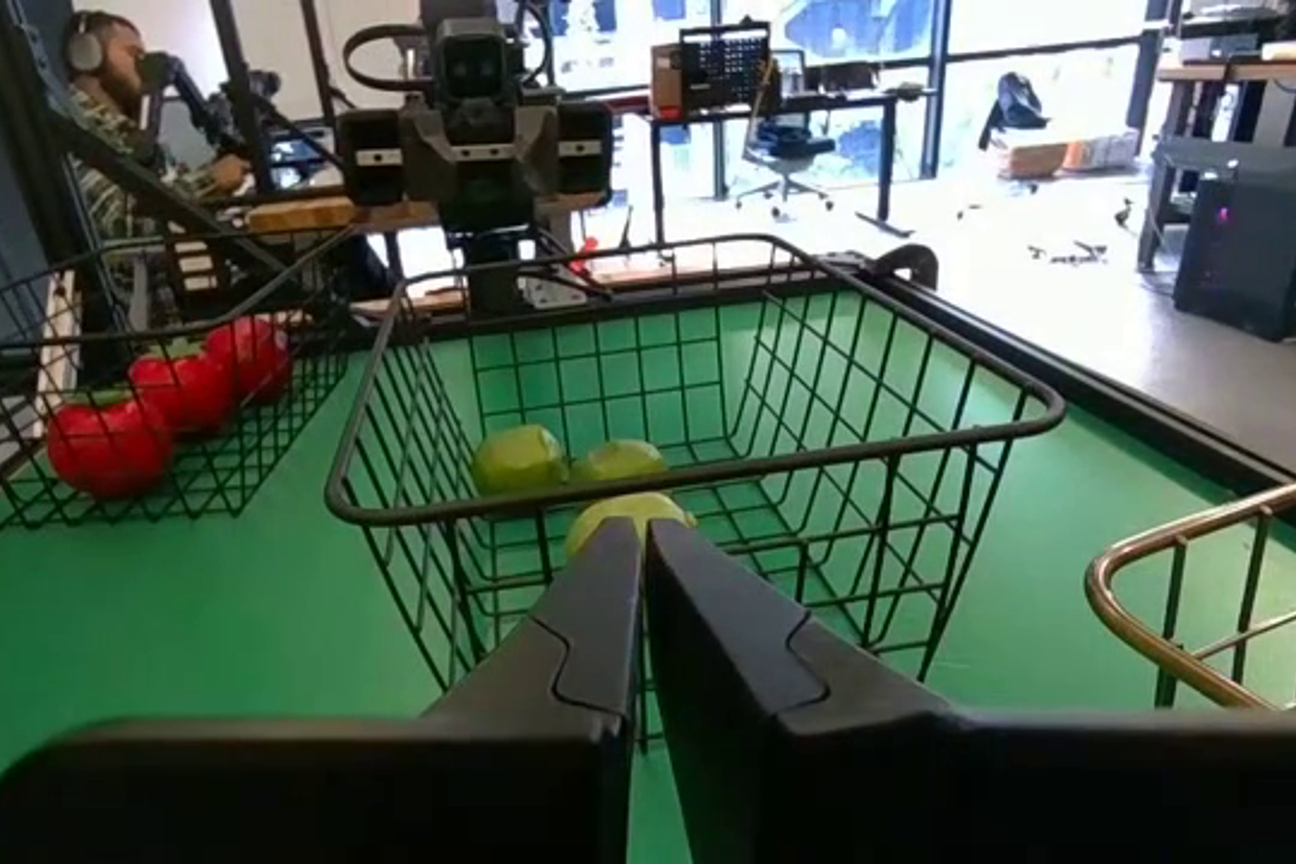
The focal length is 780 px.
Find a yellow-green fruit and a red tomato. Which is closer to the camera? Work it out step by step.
Yellow-green fruit: pixel (519, 457), depth ~ 42.3 cm
Red tomato: pixel (109, 442), depth ~ 49.4 cm
Comparison: 42.3 < 49.4
Answer: yellow-green fruit
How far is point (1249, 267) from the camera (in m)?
2.956
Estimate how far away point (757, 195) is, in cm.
370.1
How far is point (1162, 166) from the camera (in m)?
3.323
